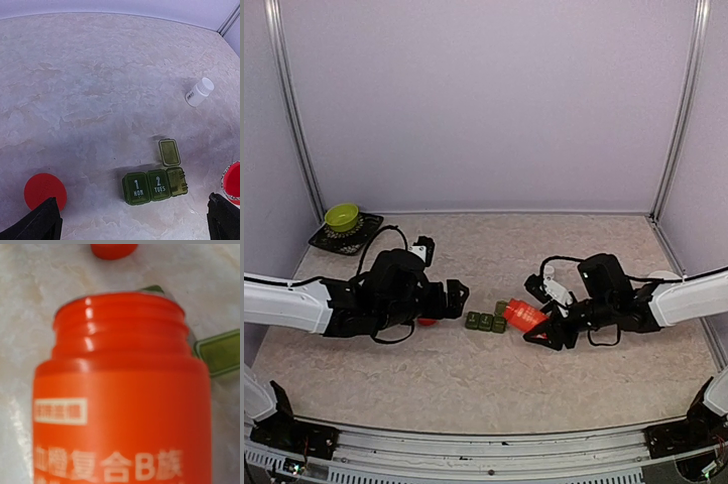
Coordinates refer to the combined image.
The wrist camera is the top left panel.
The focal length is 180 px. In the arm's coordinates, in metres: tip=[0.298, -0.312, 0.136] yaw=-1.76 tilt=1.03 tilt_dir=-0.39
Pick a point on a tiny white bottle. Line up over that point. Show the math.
Tiny white bottle: at (199, 92)
Spot straight below the gripper: (101, 212)
Offset right in the picture ≈ 0.160 m
Offset up in the picture ≈ 0.195 m
Picture right, in the arm's axes = (cos(yaw), sin(yaw)) = (cos(-1.76), sin(-1.76)) = (-0.188, -0.982)
Picture up, in the arm's axes = (-sin(yaw), cos(yaw)) = (0.982, -0.188)
Move = offset right · picture right + offset up · picture up = 0.160 · (-0.188, -0.982) + 0.195 · (0.982, -0.188) = (0.161, -0.194) m
Goal = tip + move = (0.298, -0.312) + (0.161, -0.194) = (0.459, -0.506) m
Length of the move = √(0.161² + (-0.194)²) = 0.252 m
Lined up before the move (within 0.02 m)? 0.252 ≥ 0.02, so no
